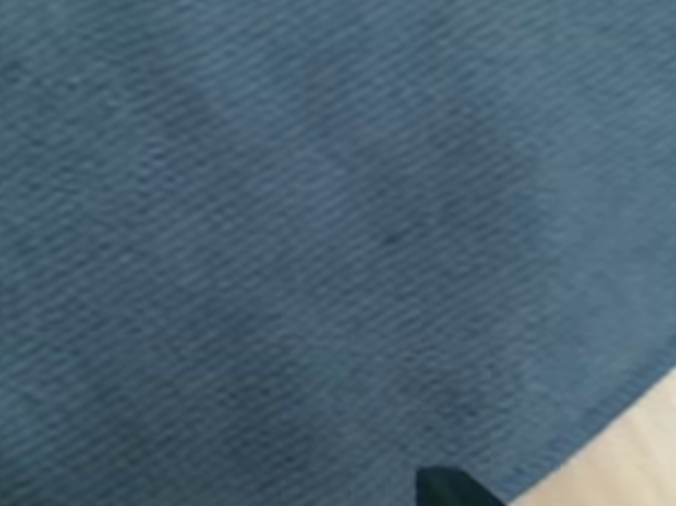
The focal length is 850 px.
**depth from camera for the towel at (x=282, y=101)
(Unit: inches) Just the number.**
6

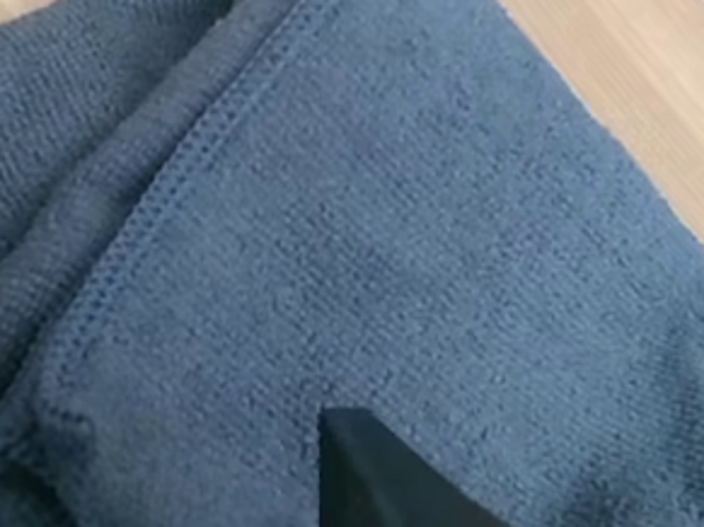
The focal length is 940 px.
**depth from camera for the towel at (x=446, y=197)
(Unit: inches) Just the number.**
8

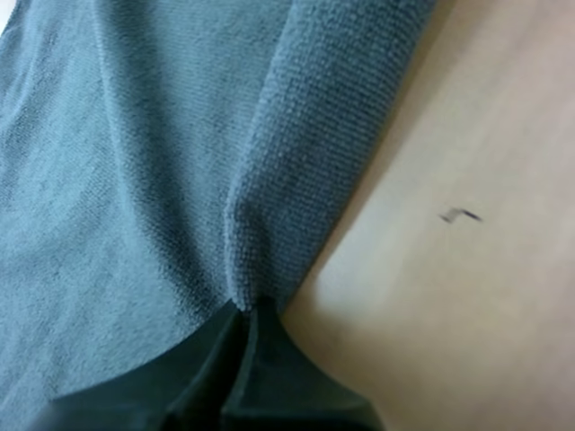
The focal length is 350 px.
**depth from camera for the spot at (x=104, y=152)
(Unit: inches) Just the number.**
7

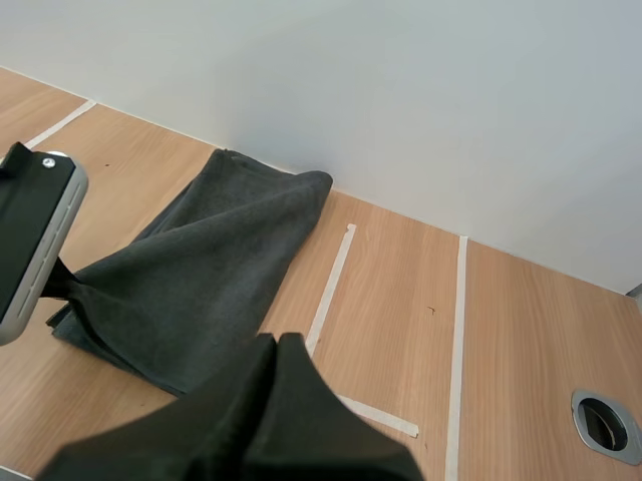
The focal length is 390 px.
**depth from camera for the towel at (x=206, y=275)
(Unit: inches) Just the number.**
17

